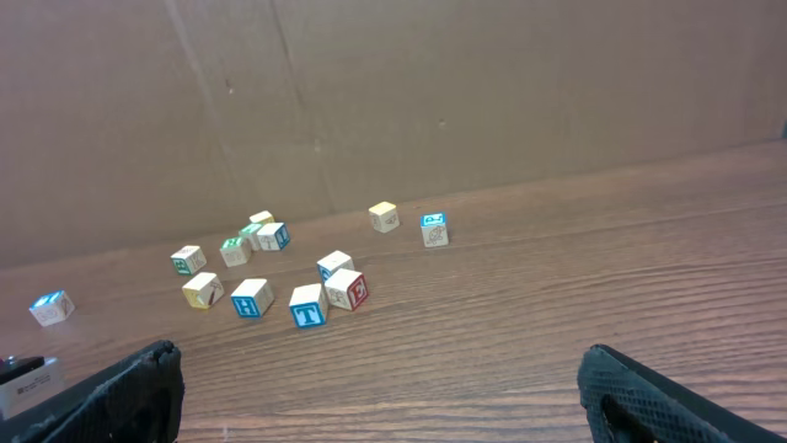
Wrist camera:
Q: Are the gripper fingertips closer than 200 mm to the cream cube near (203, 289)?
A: no
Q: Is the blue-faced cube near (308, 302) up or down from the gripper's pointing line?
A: In the gripper frame, pointing straight at the blue-faced cube near (308, 302) requires the gripper to move down.
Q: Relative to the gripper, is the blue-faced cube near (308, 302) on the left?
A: yes
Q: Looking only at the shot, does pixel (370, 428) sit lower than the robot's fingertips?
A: Yes.
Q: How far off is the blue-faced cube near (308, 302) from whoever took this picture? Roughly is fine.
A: In camera coordinates, the blue-faced cube near (308, 302) has a depth of 394 mm.
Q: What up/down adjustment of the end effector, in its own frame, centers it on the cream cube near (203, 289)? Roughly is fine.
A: For the arm to point straight at the cream cube near (203, 289), its up/down shift in the gripper's frame is 198 mm down.
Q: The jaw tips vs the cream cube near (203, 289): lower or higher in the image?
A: The jaw tips are lower in the image.
